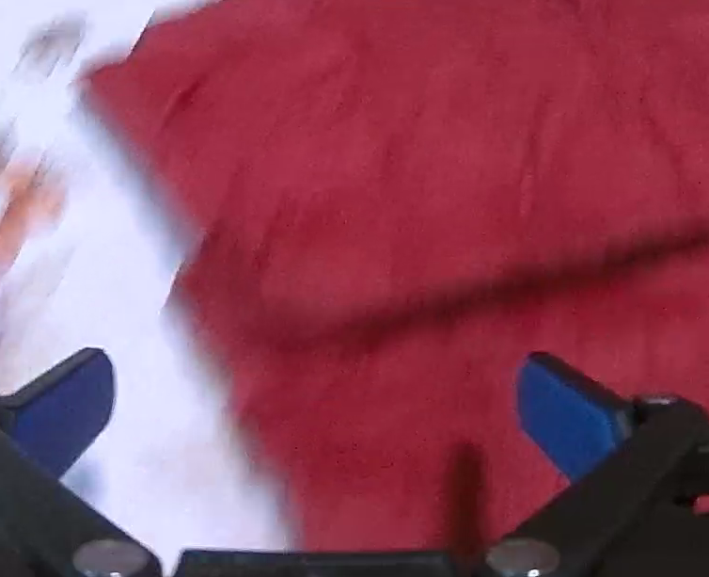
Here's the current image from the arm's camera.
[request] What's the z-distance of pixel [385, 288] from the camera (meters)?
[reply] Roughly 0.209 meters.
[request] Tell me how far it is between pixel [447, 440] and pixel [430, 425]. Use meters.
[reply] Roughly 0.006 meters.
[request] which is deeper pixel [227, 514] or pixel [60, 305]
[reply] Pixel [60, 305].
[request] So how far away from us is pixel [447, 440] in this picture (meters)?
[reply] Roughly 0.178 meters.
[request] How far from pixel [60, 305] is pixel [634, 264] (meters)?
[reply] Roughly 0.189 meters.
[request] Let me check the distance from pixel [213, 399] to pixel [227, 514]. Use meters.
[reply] Roughly 0.036 meters.
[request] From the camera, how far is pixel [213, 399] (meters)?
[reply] Roughly 0.196 meters.
